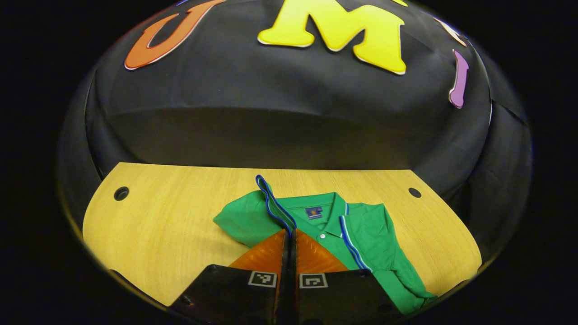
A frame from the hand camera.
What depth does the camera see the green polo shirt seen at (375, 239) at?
About 19.4 cm.
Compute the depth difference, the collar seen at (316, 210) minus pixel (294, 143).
About -4.0 cm.
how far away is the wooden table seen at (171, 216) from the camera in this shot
About 18.9 cm.
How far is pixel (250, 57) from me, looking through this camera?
About 17.0 cm.
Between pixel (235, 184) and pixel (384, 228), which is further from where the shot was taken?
Pixel (235, 184).
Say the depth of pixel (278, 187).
About 30.8 cm.
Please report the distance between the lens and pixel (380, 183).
About 34.0 cm.
